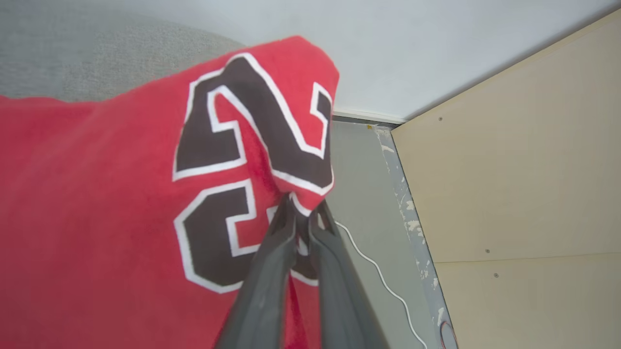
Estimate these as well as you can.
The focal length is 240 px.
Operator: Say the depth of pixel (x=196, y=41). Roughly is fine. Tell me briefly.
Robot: Estimated at 11 in.
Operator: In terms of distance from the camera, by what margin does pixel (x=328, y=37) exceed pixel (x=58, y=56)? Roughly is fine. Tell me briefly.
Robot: I'd say 11 in.
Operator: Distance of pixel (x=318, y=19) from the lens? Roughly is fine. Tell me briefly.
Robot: I'd say 17 in.
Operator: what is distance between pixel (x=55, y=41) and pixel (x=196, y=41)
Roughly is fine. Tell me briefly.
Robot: Around 5 in.
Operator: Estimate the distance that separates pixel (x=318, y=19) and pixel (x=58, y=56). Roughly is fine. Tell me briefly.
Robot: Just about 15 in.
